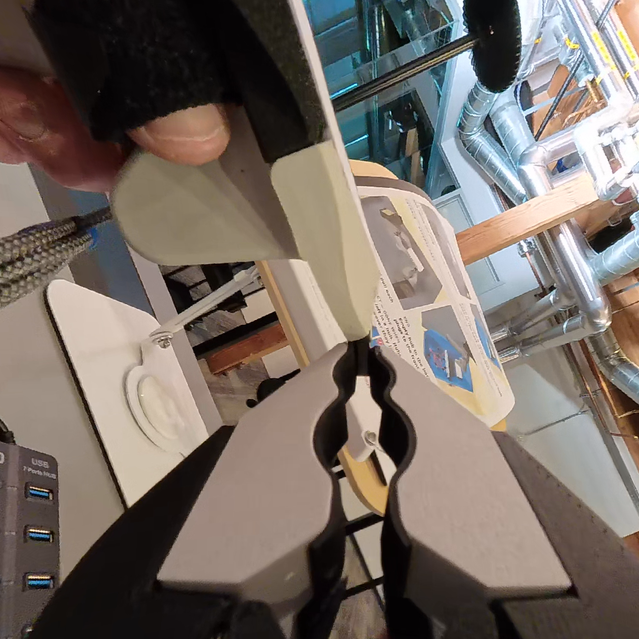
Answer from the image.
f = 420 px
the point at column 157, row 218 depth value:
4.5 inches.
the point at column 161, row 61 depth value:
3.6 inches.
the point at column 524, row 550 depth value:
2.4 inches.
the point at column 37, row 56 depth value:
4.6 inches.
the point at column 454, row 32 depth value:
125.2 inches.
